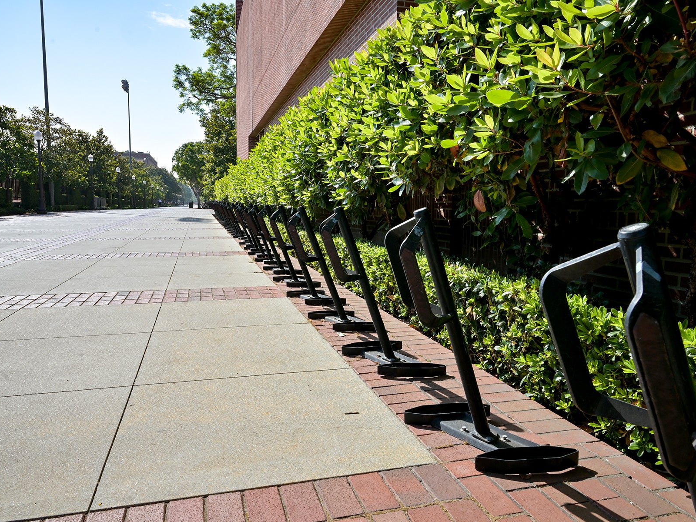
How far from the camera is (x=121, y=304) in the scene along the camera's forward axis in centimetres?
635

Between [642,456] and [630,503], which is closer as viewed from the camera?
[630,503]

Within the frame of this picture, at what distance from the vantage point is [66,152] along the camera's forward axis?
51957 millimetres

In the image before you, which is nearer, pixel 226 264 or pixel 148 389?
pixel 148 389

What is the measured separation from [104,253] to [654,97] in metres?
11.8

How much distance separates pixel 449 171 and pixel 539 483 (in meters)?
2.69

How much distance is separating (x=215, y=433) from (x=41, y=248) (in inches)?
490

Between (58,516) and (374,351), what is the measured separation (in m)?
2.62

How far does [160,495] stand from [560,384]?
2260 mm

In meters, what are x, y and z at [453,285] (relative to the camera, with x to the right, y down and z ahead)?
(0.86, 0.20, 4.41)

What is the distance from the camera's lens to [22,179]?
4250cm

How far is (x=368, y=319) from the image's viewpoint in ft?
18.6

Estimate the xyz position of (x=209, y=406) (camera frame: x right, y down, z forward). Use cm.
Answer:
(-83, 87, 325)

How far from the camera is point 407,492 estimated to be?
7.60 ft

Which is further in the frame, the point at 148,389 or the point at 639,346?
the point at 148,389

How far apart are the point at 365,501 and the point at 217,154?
151 ft

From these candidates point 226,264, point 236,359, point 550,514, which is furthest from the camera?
point 226,264

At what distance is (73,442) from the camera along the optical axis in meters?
2.76

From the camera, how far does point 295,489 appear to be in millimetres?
2336

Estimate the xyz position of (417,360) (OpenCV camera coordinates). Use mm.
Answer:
(531, 756, 4133)

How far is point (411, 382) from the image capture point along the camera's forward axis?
3.73 m

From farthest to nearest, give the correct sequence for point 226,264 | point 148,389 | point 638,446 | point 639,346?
point 226,264, point 148,389, point 638,446, point 639,346

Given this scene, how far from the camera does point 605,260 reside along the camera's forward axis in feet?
4.86
